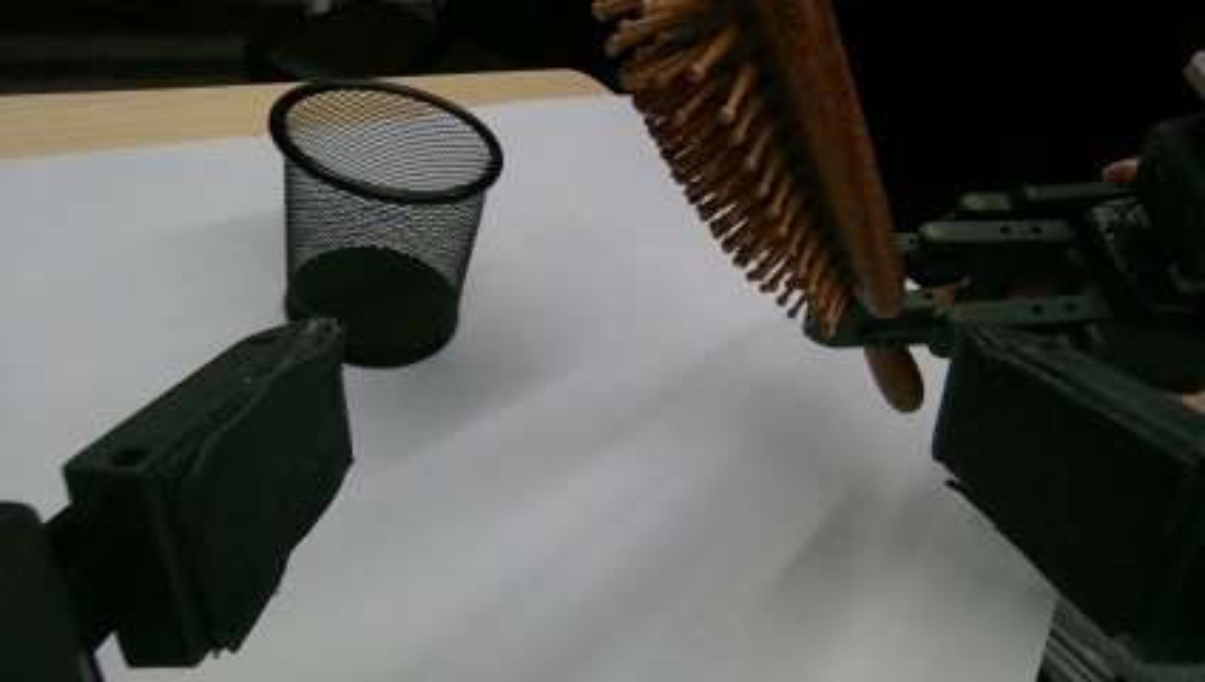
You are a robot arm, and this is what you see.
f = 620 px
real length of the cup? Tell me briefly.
The real-world length of the cup comes to approximately 12.6 centimeters.

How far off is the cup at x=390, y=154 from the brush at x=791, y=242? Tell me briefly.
The Euclidean distance from the brush at x=791, y=242 to the cup at x=390, y=154 measures 20.1 centimeters.

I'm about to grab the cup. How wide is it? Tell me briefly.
The cup has a width of 7.6 centimeters.

